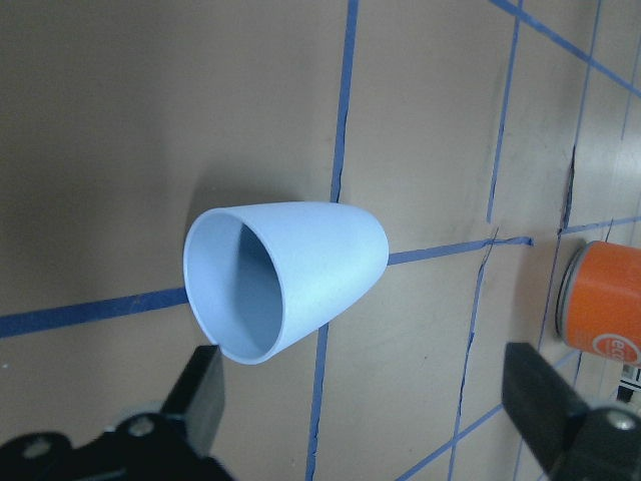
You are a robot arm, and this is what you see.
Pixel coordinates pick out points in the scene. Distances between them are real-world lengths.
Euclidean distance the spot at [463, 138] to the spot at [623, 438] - 14.7 in
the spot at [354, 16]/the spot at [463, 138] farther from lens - The spot at [463, 138]
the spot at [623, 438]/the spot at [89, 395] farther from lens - The spot at [89, 395]
